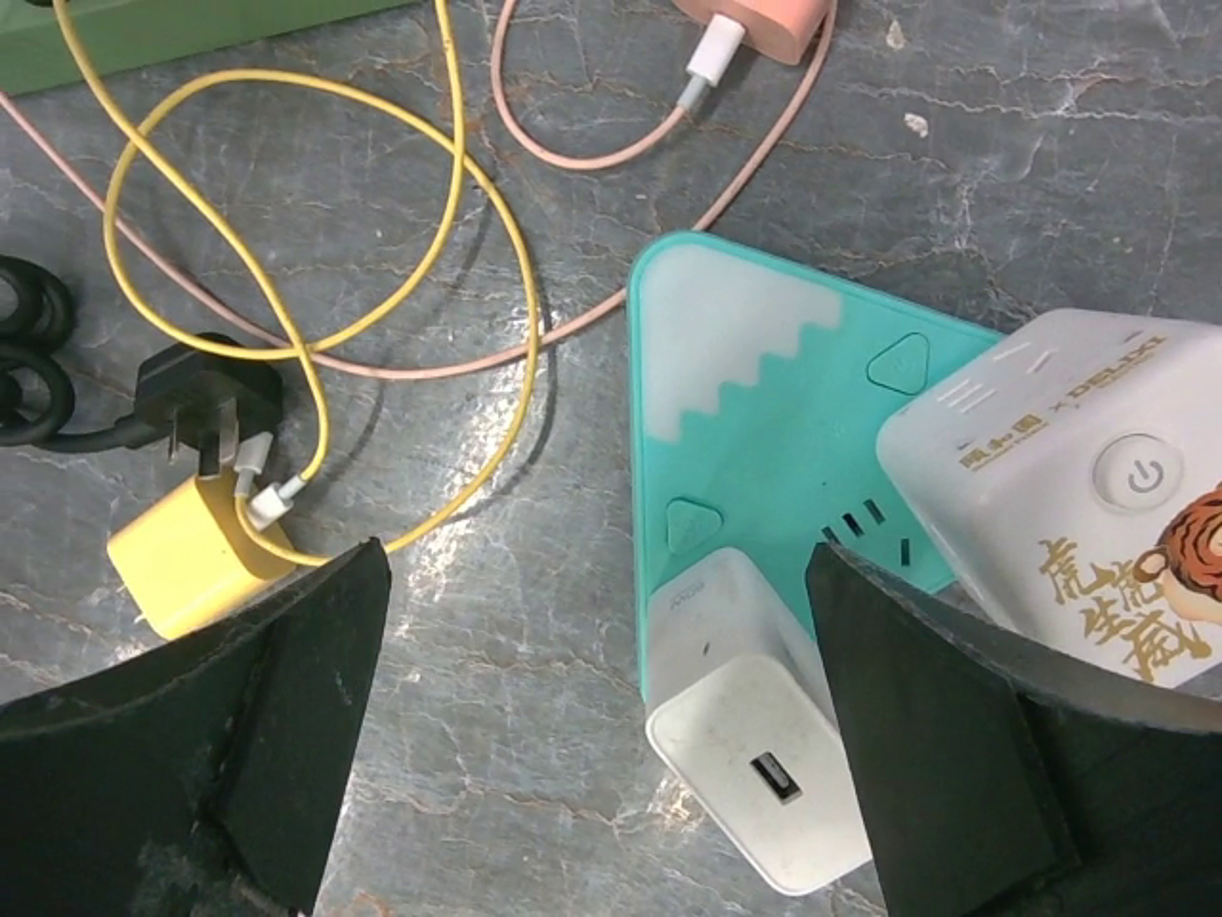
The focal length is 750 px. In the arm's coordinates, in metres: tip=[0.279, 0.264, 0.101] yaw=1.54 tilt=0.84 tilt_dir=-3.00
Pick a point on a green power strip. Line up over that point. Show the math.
Green power strip: at (128, 33)
Going straight down, the gripper lands at: (634, 531)
Gap right in the image ≈ -0.155 m
Gap up in the image ≈ 0.148 m
Image right, in the arm's axes = (cos(yaw), sin(yaw)) = (cos(1.54), sin(1.54)) = (0.031, 1.000)
Image up, in the arm's axes = (-sin(yaw), cos(yaw)) = (-1.000, 0.031)
Move = gap right * image right + gap up * image up = -0.155 * (0.031, 1.000) + 0.148 * (-1.000, 0.031) = (-0.153, -0.150) m
Target = tip + move = (0.279, 0.264) + (-0.153, -0.150) = (0.126, 0.114) m
Distance to move = sqrt((-0.153)^2 + (-0.150)^2) = 0.214 m
Lined up before moving (within 0.02 m)? 0.214 >= 0.02, so no
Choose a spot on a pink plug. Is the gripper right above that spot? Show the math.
Pink plug: at (778, 27)
Going straight down, the gripper lands at: (634, 531)
Gap right in the image ≈ 0.038 m
Gap up in the image ≈ 0.130 m
Image right, in the arm's axes = (cos(yaw), sin(yaw)) = (cos(1.54), sin(1.54)) = (0.031, 1.000)
Image up, in the arm's axes = (-sin(yaw), cos(yaw)) = (-1.000, 0.031)
Move = gap right * image right + gap up * image up = 0.038 * (0.031, 1.000) + 0.130 * (-1.000, 0.031) = (-0.129, 0.042) m
Target = tip + move = (0.279, 0.264) + (-0.129, 0.042) = (0.150, 0.306) m
Distance to move = sqrt((-0.129)^2 + 0.042^2) = 0.136 m
Lined up (within 0.02 m)? 0.136 >= 0.02, so no
